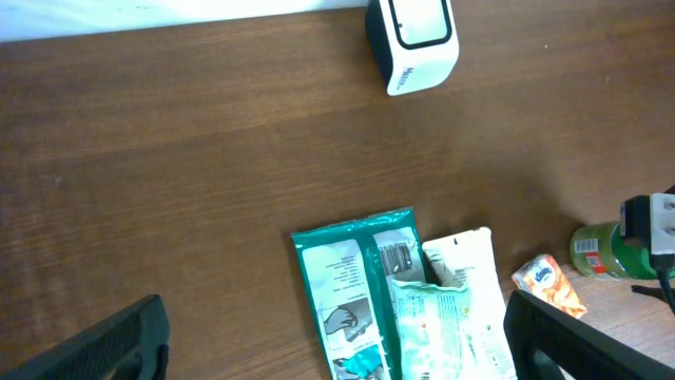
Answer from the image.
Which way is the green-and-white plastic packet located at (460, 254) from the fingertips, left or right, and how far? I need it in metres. Estimate: 0.134 metres right.
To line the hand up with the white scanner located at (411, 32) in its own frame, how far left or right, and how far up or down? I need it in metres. Go 0.083 metres right and 0.064 metres up.
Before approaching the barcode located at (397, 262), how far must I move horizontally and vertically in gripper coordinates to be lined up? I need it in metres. Move 0.064 metres right and 0.162 metres down.
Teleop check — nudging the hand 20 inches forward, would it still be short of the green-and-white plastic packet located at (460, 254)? no
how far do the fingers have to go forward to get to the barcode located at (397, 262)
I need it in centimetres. Around 23.1 centimetres forward.
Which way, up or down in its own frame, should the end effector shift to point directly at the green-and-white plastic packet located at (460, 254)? It's down.
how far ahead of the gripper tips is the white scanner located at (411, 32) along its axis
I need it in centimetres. 35.8 centimetres forward.
